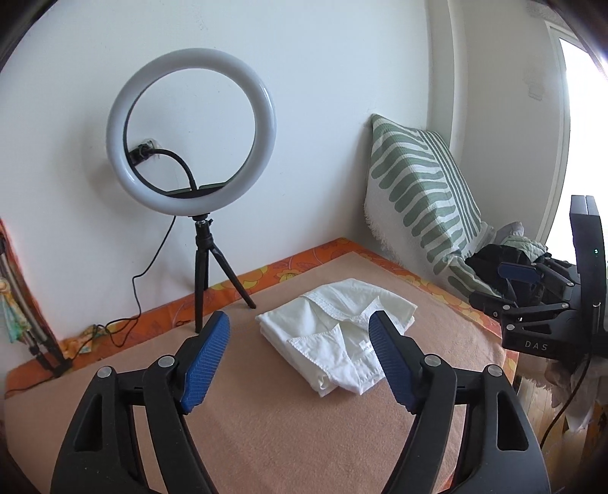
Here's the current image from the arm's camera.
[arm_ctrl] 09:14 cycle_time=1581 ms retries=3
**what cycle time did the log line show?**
1581 ms

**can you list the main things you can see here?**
there's a ring light on a tripod, a folded white cloth, a green and white striped fabric, a black robot arm, gripper fingers with blue pads, and a power cable.

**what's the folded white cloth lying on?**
it's lying on the flat brown surface, which has an orange patterned border.

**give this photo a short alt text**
robot gripper facing folded white cloth

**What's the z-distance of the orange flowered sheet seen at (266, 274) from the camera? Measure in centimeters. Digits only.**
58.1

